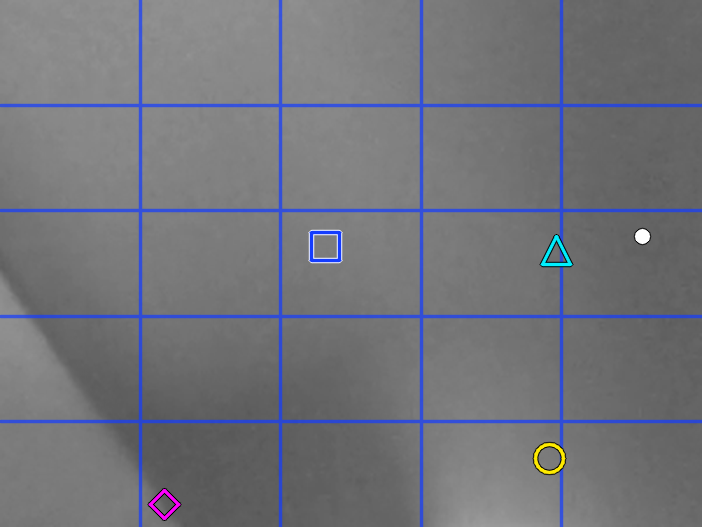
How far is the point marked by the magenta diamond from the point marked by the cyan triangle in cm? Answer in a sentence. The Euclidean distance from the point marked by the magenta diamond to the point marked by the cyan triangle measures 4 cm.
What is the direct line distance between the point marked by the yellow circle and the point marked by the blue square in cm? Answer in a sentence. In the real scene, the point marked by the yellow circle and the point marked by the blue square are separated by 3 cm, point to point.
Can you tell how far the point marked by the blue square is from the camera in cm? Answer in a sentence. From the lens, the point marked by the blue square is about 7 cm away.
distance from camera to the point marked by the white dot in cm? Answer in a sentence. The estimated depth of the point marked by the white dot from the camera is 7 cm.
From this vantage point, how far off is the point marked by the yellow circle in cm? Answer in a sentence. The point marked by the yellow circle is at a depth of 8 cm.
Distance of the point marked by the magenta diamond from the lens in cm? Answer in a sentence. In camera coordinates, the point marked by the magenta diamond has a depth of 7 cm.
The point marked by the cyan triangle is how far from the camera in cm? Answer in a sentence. From the lens, the point marked by the cyan triangle is about 7 cm away.
